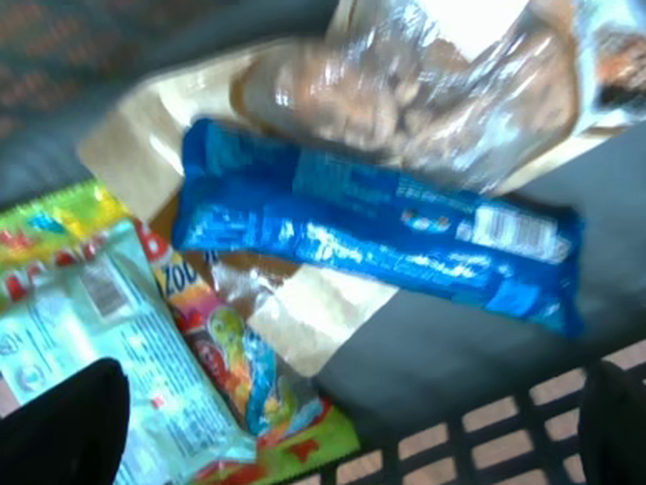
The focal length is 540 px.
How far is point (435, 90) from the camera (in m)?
0.222
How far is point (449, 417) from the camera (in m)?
0.277
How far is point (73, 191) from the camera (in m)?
0.275
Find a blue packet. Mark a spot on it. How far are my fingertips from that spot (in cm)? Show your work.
Where the fingertips would meet: pixel (341, 391), depth ≈ 9.5 cm
Blue packet: pixel (299, 205), depth ≈ 23.1 cm
Ahead = object depth − fingertip depth = 23.1 − 9.5 = 13.6 cm
Right of the fingertips ≈ -1.9 cm
Down from the fingertips ≈ -3.2 cm
Total distance = √(ahead² + right² + down²) = √(13.6² + (-1.9)² + (-3.2)²) = 14.1 cm
